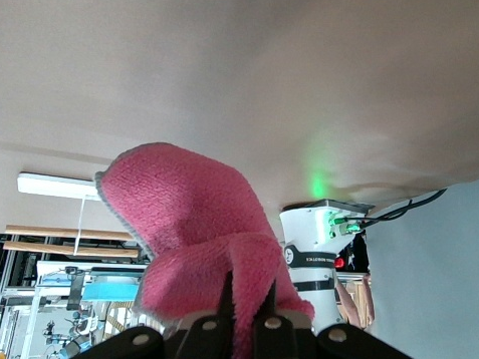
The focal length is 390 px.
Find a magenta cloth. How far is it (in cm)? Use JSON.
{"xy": [189, 207], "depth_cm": 17.2}
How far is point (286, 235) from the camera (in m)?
0.968
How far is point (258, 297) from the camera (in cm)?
13.2
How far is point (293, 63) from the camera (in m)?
0.412
